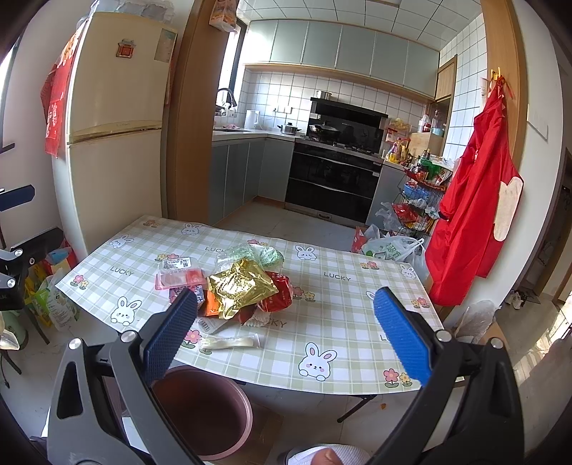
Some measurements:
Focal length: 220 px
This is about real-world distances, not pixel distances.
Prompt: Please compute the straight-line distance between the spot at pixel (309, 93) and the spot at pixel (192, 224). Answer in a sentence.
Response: The straight-line distance between the spot at pixel (309, 93) and the spot at pixel (192, 224) is 2322 mm.

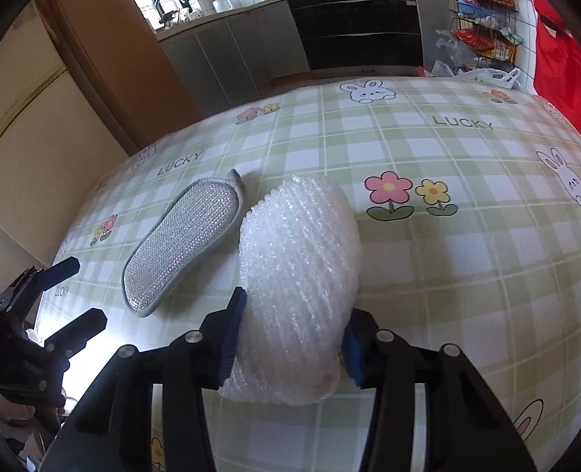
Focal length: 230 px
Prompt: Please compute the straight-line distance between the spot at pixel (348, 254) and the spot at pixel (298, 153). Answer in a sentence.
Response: The straight-line distance between the spot at pixel (348, 254) and the spot at pixel (298, 153) is 163 mm.

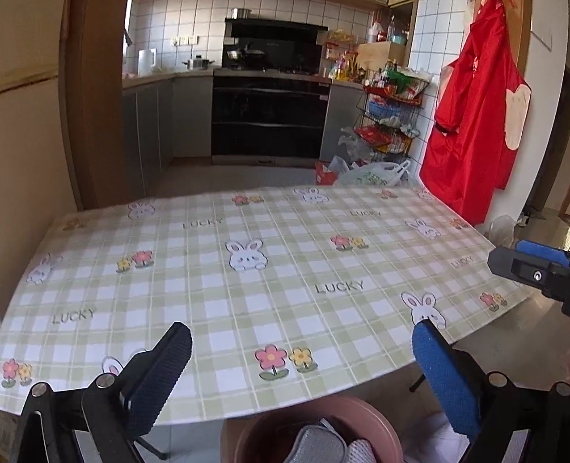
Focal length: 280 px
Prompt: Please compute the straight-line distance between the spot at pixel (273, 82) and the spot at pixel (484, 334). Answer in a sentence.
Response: The straight-line distance between the spot at pixel (273, 82) and the spot at pixel (484, 334) is 2123 mm.

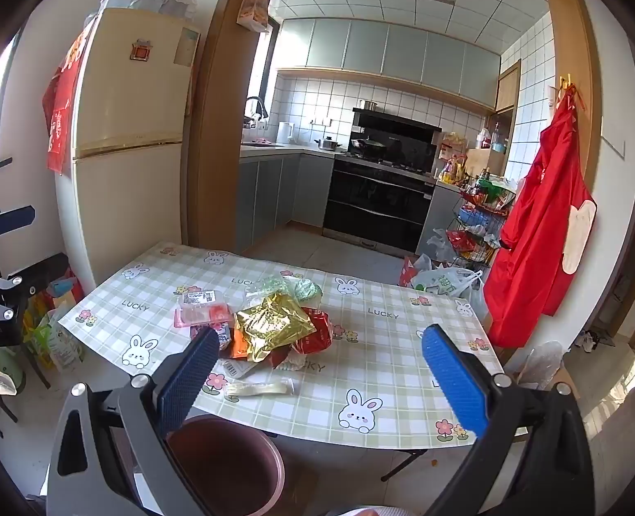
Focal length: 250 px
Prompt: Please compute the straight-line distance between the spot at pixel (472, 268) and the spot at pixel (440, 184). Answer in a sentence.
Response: The straight-line distance between the spot at pixel (472, 268) and the spot at pixel (440, 184) is 793 mm.

